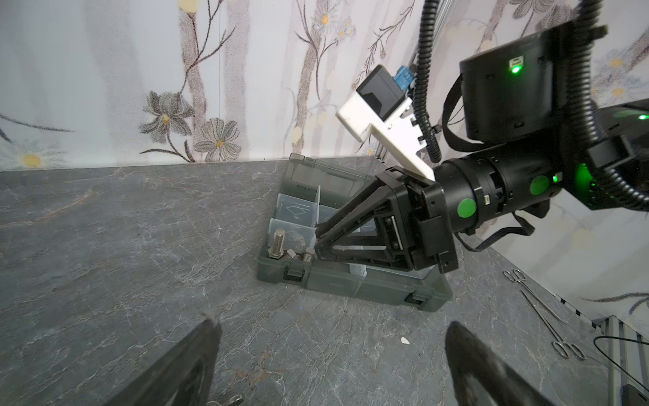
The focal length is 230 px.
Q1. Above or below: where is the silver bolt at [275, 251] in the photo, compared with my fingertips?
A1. above

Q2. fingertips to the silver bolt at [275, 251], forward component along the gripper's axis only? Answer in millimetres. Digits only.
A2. 201

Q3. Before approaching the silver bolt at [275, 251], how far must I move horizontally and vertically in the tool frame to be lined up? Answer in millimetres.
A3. left by 79 and down by 124

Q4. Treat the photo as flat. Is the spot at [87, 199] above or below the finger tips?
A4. above

